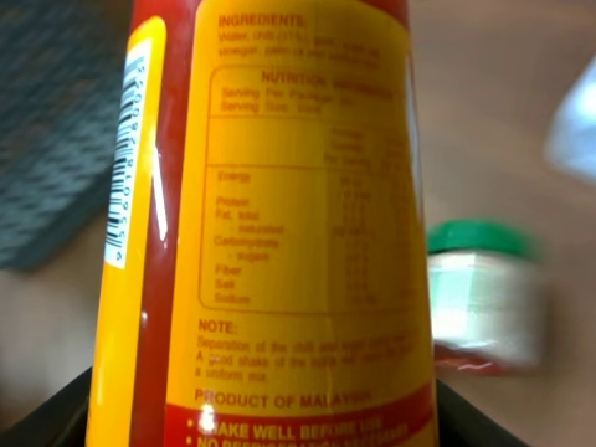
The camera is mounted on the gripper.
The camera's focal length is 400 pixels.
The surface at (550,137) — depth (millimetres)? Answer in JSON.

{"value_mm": 347}

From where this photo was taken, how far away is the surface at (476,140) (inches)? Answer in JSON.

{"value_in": 14.5}

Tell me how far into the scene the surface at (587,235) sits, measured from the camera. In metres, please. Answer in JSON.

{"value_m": 0.302}

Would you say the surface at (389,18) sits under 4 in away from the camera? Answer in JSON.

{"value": true}

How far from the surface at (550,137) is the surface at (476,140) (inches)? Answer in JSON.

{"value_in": 2.1}

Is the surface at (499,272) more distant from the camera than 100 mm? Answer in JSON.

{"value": true}

